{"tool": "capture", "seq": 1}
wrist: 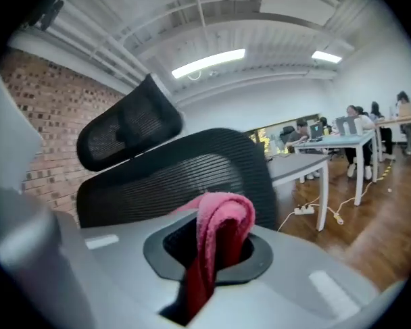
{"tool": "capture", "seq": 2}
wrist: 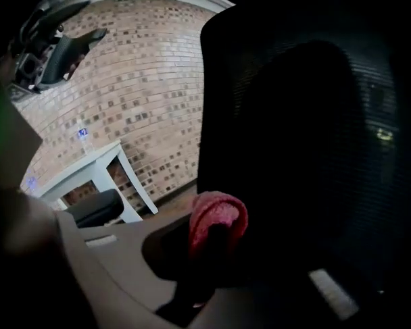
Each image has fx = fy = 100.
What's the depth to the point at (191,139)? approximately 1.03 meters
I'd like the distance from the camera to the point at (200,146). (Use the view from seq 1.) approximately 0.15 meters
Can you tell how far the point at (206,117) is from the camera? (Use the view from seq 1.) approximately 2.53 meters
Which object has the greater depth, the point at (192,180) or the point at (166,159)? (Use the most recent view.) the point at (192,180)
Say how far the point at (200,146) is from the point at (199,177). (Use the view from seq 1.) approximately 0.05 meters
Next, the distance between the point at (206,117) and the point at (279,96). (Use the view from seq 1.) approximately 2.22 meters
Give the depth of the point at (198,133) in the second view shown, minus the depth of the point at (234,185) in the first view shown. 0.92 meters
